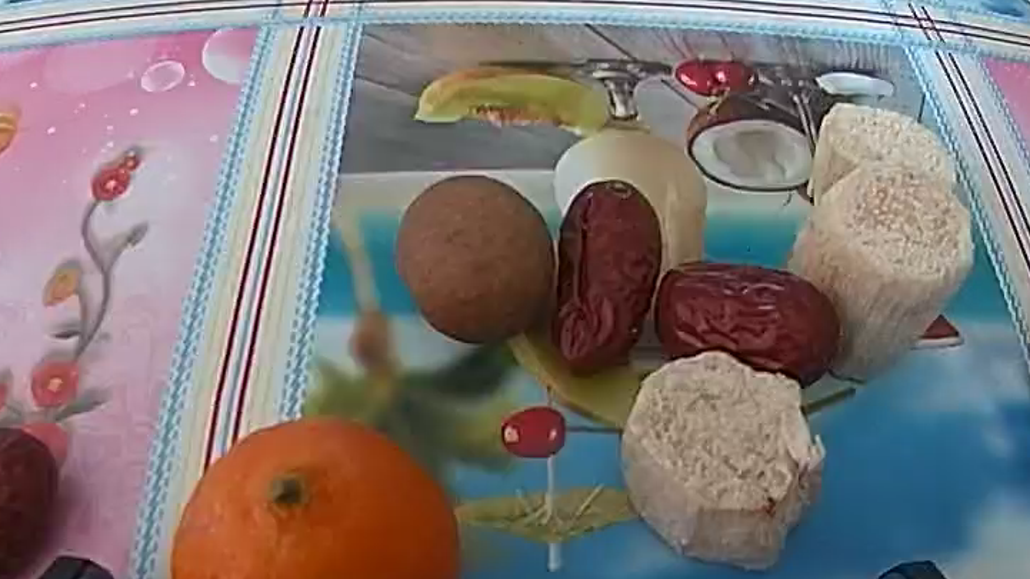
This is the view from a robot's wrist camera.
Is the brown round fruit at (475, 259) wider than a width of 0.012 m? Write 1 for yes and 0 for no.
1
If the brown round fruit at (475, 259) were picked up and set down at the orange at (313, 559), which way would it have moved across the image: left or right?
left
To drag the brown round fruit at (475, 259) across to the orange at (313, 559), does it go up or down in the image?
down
